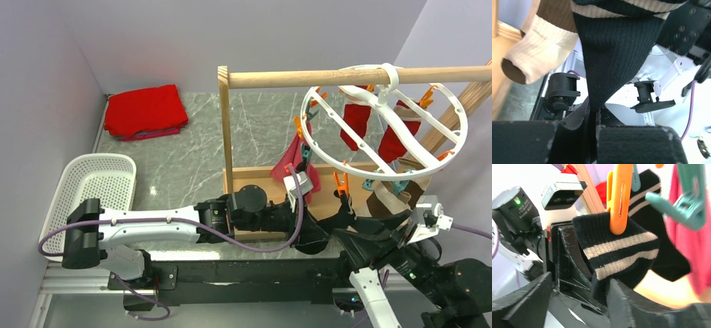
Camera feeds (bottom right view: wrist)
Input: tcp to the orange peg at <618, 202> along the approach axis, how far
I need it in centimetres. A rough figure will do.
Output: 3cm
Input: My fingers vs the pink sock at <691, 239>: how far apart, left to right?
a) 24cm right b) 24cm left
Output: a
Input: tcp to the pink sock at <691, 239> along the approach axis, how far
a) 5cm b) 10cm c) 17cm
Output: c
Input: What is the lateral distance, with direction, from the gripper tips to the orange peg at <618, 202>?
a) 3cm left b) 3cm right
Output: b
